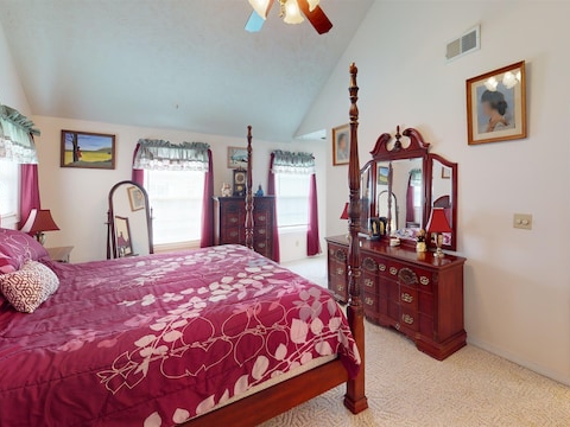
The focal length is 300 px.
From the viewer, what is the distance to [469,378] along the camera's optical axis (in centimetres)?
207

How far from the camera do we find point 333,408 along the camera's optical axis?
6.32 feet

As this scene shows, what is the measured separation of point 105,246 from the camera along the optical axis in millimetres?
4569

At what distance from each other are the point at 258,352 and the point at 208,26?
337cm

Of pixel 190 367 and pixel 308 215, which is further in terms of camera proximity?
pixel 308 215

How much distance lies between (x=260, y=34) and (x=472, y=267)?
11.1 ft

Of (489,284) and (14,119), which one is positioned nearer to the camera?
(489,284)

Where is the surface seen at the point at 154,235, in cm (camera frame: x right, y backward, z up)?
(-197, -493, -34)

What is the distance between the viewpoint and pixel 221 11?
10.6ft

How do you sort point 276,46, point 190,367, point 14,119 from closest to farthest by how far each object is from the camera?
point 190,367, point 14,119, point 276,46

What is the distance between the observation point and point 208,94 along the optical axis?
4.31 metres

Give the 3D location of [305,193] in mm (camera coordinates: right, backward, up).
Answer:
(475, -6160, 403)

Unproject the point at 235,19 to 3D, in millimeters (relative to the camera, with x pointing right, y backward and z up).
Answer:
(-507, -3357, 2120)

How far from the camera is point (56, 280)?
6.73 ft

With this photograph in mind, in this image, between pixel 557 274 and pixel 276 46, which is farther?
pixel 276 46

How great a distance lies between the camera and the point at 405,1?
3.03 meters

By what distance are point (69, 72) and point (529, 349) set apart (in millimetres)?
5315

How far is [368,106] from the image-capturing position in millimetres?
3521

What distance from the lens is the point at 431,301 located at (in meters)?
2.38

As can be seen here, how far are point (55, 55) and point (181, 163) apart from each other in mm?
1842

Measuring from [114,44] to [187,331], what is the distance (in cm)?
339

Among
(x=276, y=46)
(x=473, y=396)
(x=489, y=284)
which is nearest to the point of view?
(x=473, y=396)

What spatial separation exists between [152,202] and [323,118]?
9.62 feet
